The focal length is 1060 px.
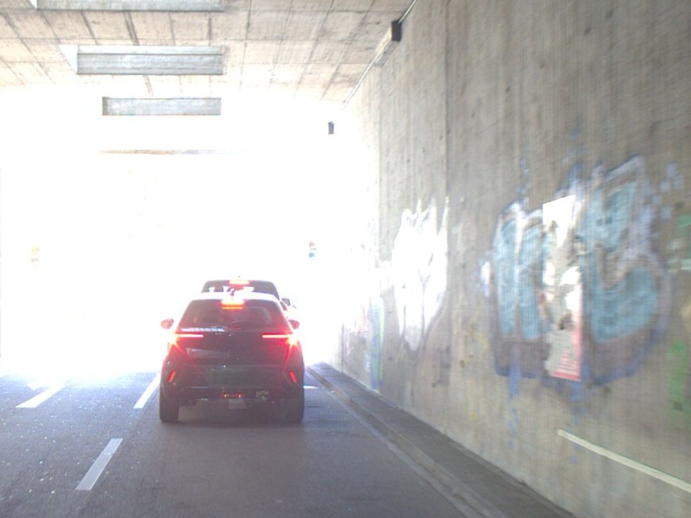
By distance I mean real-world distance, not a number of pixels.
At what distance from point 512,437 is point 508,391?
386 millimetres

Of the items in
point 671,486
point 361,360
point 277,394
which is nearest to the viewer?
point 671,486

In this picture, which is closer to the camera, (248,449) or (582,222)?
(582,222)

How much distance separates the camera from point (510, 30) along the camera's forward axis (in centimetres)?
908

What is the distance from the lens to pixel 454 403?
10.9 meters

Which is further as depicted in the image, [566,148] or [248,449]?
[248,449]

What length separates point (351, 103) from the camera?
753 inches

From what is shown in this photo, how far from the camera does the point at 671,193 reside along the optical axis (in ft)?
19.0

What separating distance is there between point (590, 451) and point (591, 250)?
49.8 inches

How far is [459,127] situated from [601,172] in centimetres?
407

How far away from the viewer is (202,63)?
17133mm

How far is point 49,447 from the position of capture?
414 inches

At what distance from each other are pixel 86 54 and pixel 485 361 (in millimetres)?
9818

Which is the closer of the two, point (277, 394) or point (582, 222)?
point (582, 222)

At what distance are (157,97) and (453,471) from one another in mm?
11585

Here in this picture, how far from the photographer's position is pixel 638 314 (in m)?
6.21

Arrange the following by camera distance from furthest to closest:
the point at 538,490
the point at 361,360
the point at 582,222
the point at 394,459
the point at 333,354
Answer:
1. the point at 333,354
2. the point at 361,360
3. the point at 394,459
4. the point at 538,490
5. the point at 582,222

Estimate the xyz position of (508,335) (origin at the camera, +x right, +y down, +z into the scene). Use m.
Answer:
(1.36, 0.62, 8.89)

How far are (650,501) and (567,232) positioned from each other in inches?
82.4

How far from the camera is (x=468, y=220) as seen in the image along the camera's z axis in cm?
1048

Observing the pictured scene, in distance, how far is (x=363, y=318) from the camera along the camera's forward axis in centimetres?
1762

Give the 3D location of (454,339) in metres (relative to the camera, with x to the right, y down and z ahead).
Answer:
(1.13, 0.80, 11.00)

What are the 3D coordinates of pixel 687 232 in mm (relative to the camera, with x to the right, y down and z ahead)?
(1794, -131, 5610)
